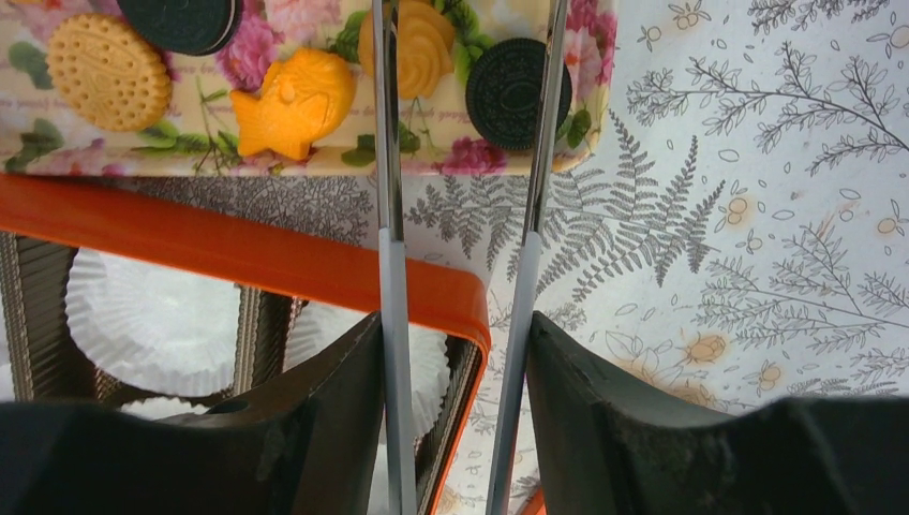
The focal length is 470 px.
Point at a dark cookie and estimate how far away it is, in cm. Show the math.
Location: (516, 92)
Opposite edges: (495, 145), (511, 39)
Apparent span = sqrt((511 - 495)^2 + (145 - 39)^2) = 107 px
Actual span ≈ 4.4 cm
Depth = focal length * actual span / apparent span = 470 * 4.4 / 107 = 19.3 cm
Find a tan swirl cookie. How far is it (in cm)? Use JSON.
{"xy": [421, 48], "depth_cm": 19.3}
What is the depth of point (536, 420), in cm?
12.4
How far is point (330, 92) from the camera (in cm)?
19.4
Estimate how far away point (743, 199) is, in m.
0.23
